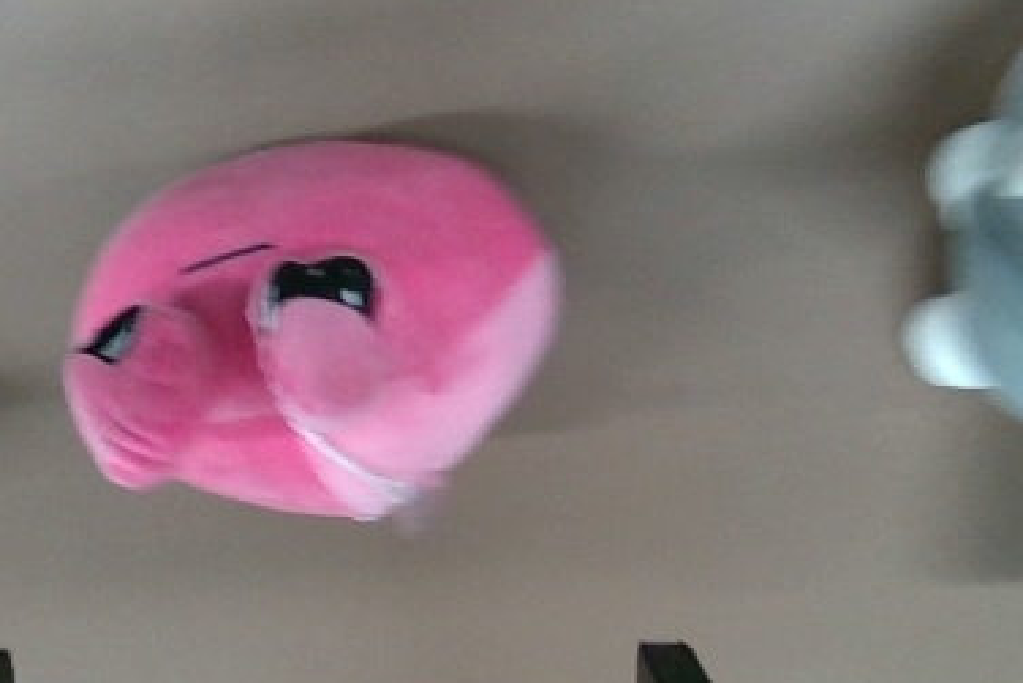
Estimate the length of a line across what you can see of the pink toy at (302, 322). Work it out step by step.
True size ≈ 17.2 cm
Edge pixels: (85, 289), (540, 358)
Size in the image = √((540 − 85)² + (358 − 289)²) = 460 px
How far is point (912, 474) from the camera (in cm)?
46.7
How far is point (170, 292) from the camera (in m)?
0.34
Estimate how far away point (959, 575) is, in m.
0.48
